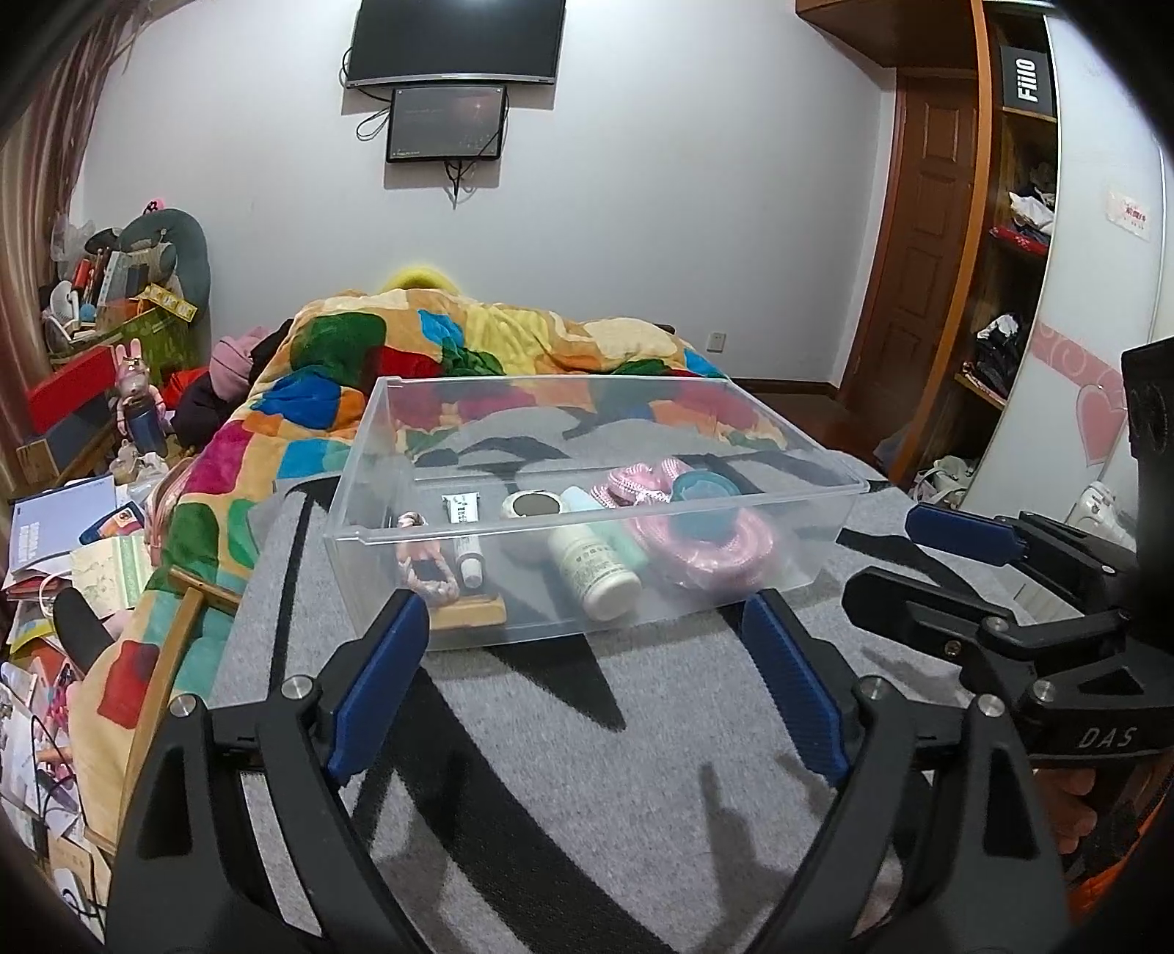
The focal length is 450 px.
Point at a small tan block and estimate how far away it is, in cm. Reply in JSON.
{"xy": [470, 610], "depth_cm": 17.4}
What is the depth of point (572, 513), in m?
0.165
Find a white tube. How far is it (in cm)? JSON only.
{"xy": [467, 540], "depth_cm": 15.3}
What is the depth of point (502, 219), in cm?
145.0
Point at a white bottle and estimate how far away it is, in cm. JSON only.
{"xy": [595, 569], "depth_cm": 18.1}
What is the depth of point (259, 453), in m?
0.453
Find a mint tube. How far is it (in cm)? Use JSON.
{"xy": [613, 529], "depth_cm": 17.0}
